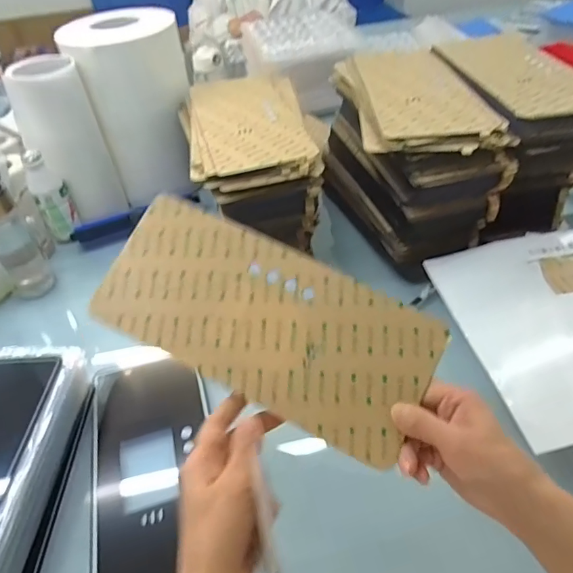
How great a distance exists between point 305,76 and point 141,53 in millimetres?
357

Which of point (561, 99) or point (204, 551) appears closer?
point (204, 551)

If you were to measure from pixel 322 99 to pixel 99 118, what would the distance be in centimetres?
45.7

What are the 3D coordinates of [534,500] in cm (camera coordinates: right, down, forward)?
(17.2, 14.8, 31.5)

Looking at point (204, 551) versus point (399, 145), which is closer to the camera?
point (204, 551)

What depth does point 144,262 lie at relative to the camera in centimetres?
41.1

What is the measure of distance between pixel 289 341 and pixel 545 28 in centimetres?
121.7

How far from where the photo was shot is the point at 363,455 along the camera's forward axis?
354 mm

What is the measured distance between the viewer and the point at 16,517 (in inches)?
15.49

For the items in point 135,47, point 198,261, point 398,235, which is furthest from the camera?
point 135,47

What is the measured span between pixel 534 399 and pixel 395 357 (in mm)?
166

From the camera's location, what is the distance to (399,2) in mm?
2413

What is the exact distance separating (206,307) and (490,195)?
1.285 ft

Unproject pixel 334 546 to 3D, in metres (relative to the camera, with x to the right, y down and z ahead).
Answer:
(0.054, 0.293, 0.511)

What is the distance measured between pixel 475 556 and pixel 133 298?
44.0 centimetres

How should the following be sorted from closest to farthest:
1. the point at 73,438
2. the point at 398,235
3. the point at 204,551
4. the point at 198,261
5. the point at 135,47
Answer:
the point at 204,551 < the point at 198,261 < the point at 73,438 < the point at 398,235 < the point at 135,47

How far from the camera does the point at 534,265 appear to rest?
55.4 cm

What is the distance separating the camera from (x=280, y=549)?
502 millimetres

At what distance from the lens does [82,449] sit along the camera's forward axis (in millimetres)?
496

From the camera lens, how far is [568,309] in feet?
1.620

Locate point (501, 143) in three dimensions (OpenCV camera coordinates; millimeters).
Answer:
(250, -167, 528)

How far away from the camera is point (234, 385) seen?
0.370 m

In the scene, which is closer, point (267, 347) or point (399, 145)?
point (267, 347)
